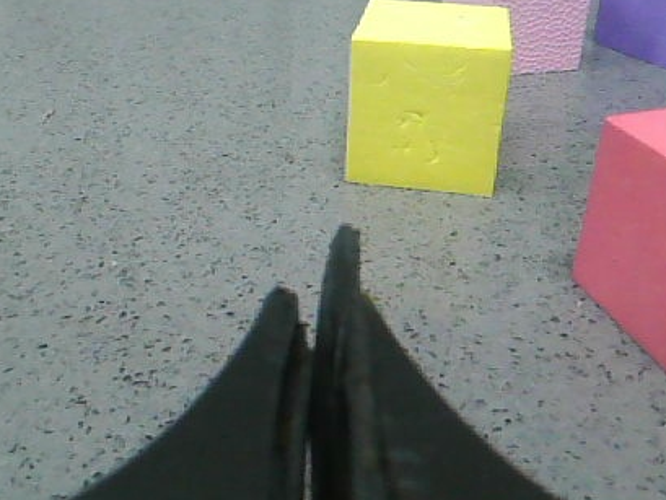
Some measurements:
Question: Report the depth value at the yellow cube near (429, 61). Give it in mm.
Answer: Approximately 298 mm.

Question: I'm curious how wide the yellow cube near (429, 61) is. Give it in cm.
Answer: 5.8 cm, roughly.

